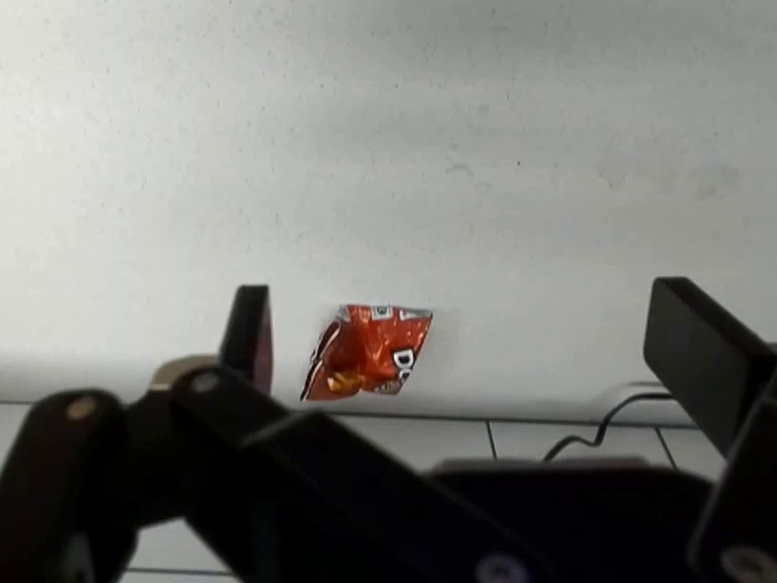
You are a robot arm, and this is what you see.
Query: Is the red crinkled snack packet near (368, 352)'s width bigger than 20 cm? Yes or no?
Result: No
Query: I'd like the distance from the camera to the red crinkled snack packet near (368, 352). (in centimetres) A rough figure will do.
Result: Around 72 cm
